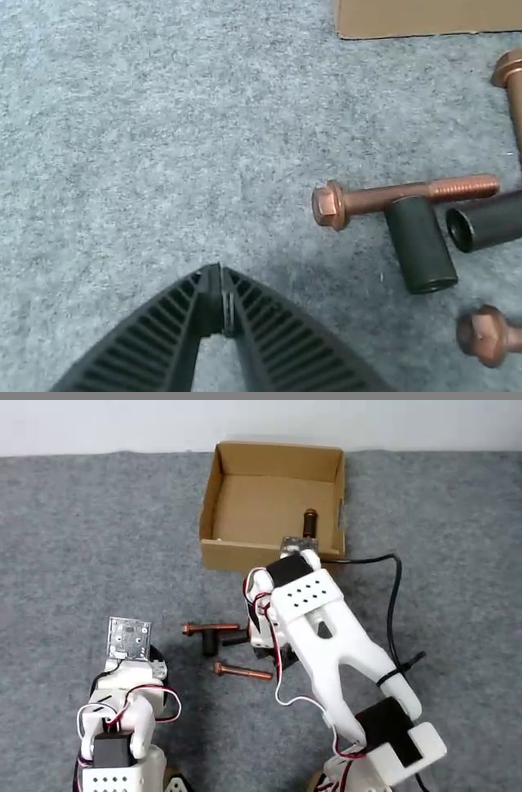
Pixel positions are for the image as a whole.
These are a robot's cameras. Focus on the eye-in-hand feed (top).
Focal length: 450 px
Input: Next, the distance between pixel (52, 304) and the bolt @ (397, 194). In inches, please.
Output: Roughly 5.8 in.
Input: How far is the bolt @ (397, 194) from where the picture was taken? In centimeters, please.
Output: Roughly 18.1 cm.
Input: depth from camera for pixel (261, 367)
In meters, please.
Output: Roughly 0.087 m.
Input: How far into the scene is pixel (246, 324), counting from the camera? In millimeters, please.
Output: Roughly 102 mm.
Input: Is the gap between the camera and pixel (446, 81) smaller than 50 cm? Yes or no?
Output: Yes.
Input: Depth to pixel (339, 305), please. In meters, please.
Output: Roughly 0.173 m.
